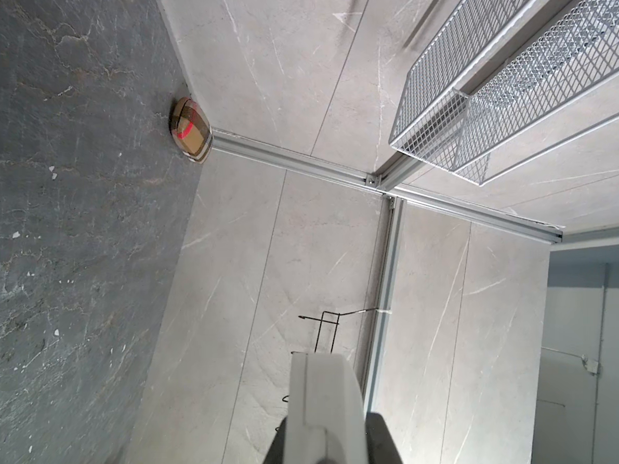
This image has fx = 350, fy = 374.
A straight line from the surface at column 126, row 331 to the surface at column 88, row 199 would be 10 inches long.
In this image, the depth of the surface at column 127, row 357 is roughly 22 inches.
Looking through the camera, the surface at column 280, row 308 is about 32 inches away.
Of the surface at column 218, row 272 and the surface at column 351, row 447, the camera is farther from the surface at column 218, row 272.
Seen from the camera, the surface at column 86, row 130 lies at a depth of 13 inches.
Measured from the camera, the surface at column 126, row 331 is 21 inches away.
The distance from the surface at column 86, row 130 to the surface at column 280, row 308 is 23 inches.
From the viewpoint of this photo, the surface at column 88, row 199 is 14 inches away.
